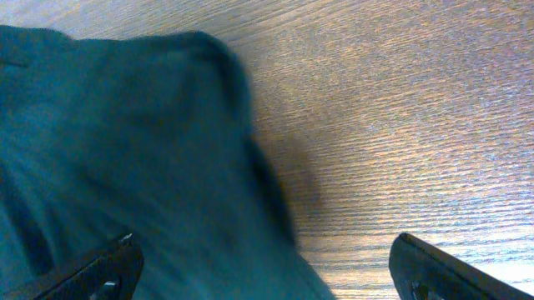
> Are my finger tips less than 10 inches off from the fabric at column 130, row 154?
Yes.
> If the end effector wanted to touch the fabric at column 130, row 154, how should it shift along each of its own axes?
4.3 inches to the left; 0.9 inches down; 4.9 inches forward.
